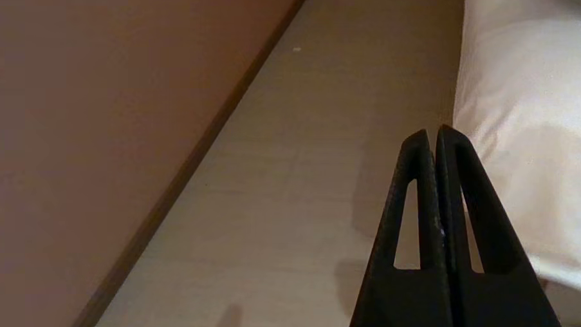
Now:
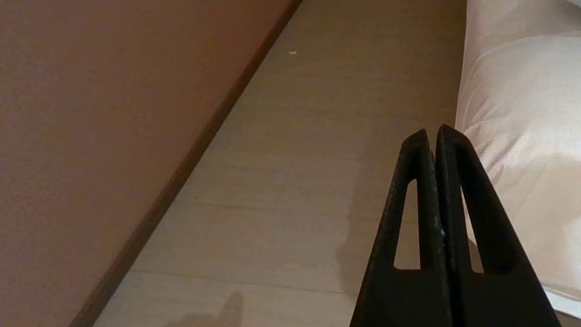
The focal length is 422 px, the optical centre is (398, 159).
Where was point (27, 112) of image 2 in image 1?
[49, 99]
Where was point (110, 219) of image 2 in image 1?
[123, 204]
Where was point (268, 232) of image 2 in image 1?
[274, 218]
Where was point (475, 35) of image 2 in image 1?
[472, 22]
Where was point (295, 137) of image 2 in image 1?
[300, 129]
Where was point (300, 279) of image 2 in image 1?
[306, 262]
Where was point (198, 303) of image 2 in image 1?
[208, 285]
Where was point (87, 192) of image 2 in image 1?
[102, 177]
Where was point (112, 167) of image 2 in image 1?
[125, 154]
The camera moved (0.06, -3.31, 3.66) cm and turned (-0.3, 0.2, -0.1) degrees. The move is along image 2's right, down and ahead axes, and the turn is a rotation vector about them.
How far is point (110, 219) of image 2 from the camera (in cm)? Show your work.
Match in image 1: (123, 204)
Lens distortion: small
Without the rotation = (123, 204) rotated by (0.3, -0.2, 0.1) degrees = (121, 201)
Disparity in y = 201 - 219 = -18 px
Pixels from centre = 201 - 159 = 42 px
Depth = (focal length * move down - pixels from centre * move ahead) / disparity = (422 * (-3.31) - 42 * 3.66) / (-18) = (-1396.82 - 153.72) / (-18) = -1550.54 / (-18) = 86.1 cm
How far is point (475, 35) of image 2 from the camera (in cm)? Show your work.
Match in image 1: (472, 22)
Lens distortion: small
Without the rotation = (472, 22) rotated by (0.3, -0.2, 0.1) degrees = (471, 20)
Disparity in y = 20 - 35 = -15 px
Pixels from centre = 20 - 159 = -139 px
Depth = (focal length * move down - pixels from centre * move ahead) / disparity = (422 * (-3.31) - (-139) * 3.66) / (-15) = (-1396.82 - (-508.74)) / (-15) = -888.08 / (-15) = 59.2 cm
